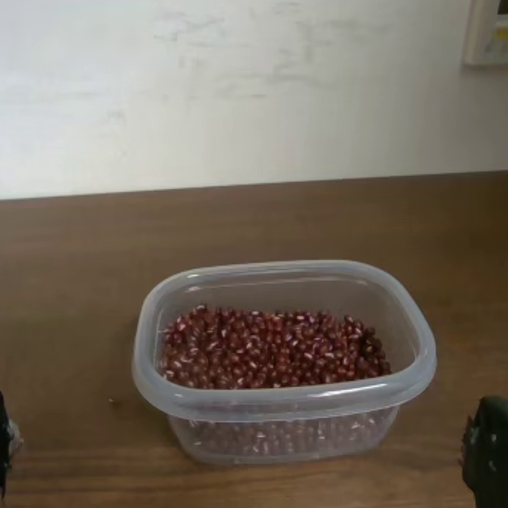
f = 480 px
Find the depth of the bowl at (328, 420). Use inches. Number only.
9.7
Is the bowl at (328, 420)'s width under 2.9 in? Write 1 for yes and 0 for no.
0
